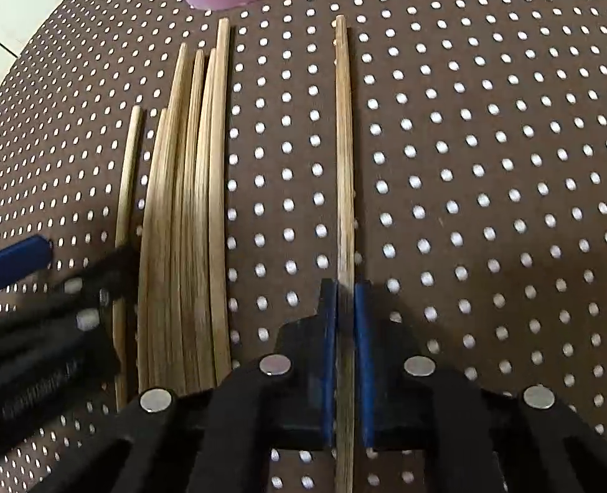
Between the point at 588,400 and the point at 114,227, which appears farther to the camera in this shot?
the point at 114,227

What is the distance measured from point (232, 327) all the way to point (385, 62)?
0.119 metres

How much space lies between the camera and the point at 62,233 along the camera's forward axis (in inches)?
6.74

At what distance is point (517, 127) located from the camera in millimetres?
120

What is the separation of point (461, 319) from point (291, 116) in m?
0.098

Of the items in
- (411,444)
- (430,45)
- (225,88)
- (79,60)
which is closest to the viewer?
(411,444)

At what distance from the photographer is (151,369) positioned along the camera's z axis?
137 mm

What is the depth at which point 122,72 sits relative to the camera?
182mm

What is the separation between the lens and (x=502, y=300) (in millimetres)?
113

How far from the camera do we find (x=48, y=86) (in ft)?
0.675

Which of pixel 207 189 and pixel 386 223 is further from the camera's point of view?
pixel 207 189

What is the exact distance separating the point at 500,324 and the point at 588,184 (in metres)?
0.061

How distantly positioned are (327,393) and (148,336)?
0.095 m

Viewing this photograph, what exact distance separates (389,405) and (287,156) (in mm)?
100

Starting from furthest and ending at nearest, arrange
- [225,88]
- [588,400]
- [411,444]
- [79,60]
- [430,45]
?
[79,60] > [225,88] > [430,45] > [588,400] > [411,444]

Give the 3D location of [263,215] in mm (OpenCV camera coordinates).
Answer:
(-15, -11, 141)

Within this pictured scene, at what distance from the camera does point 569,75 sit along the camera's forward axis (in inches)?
4.56

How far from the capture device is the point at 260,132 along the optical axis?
0.150 meters

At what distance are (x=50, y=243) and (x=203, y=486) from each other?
0.175 metres

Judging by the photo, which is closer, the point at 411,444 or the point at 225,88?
the point at 411,444

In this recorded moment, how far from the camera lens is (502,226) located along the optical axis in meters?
0.116

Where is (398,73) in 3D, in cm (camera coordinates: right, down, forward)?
(3.7, -6.8, 13.8)

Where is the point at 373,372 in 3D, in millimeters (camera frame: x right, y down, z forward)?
(14, 27, 78)
